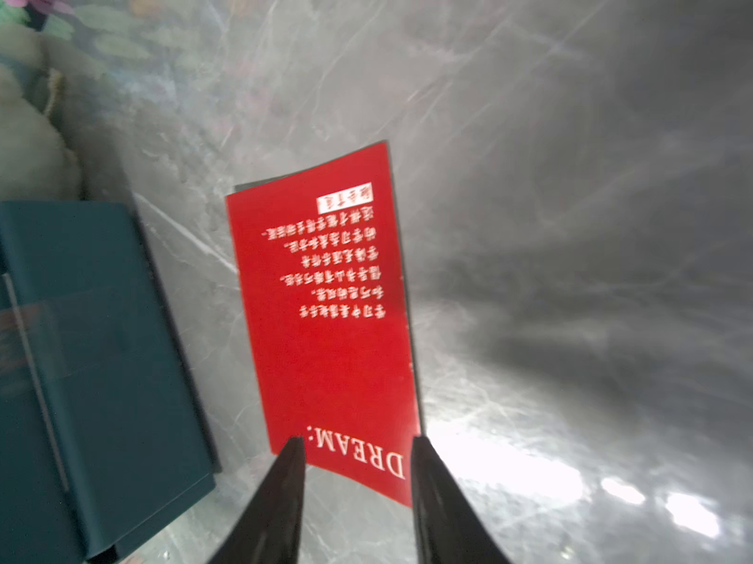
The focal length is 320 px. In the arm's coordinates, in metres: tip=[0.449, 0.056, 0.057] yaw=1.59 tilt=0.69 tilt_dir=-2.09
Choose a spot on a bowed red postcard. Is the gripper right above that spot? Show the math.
Bowed red postcard: at (312, 224)
Where the gripper would land: (406, 396)
Offset right in the picture ≈ -0.048 m
Offset up in the picture ≈ 0.066 m
Picture right, in the arm's axes = (cos(yaw), sin(yaw)) = (cos(1.59), sin(1.59)) = (-0.019, 1.000)
Picture up, in the arm's axes = (-sin(yaw), cos(yaw)) = (-1.000, -0.019)
Move = offset right × picture right + offset up × picture up = -0.048 × (-0.019, 1.000) + 0.066 × (-1.000, -0.019) = (-0.065, -0.049) m
New position = tip + move = (0.449, 0.056) + (-0.065, -0.049) = (0.384, 0.007) m
Distance to move = √((-0.065)² + (-0.049)²) = 0.081 m
Lined up (within 0.02 m)? 0.081 ≥ 0.02, so no
